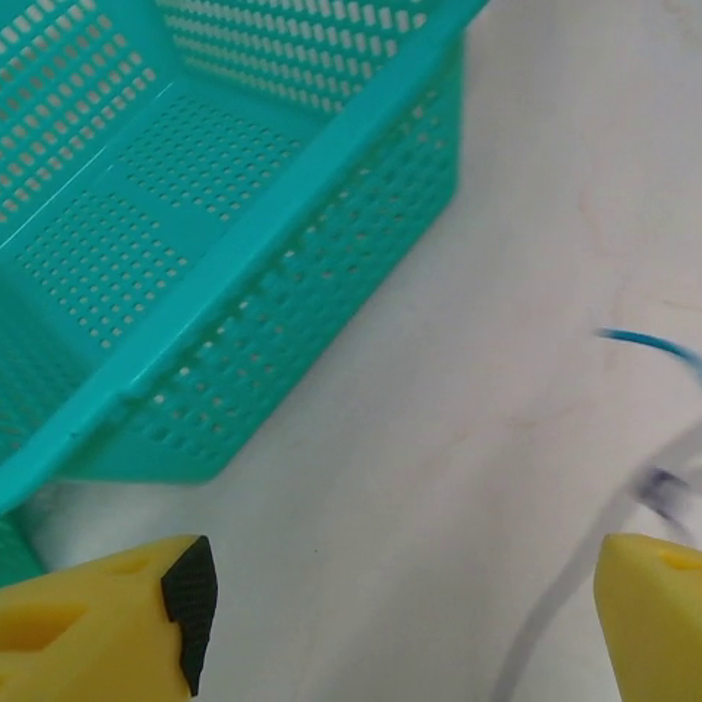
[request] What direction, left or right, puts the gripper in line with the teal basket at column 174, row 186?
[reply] left
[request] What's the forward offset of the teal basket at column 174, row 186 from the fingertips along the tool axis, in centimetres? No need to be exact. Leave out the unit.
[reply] 31
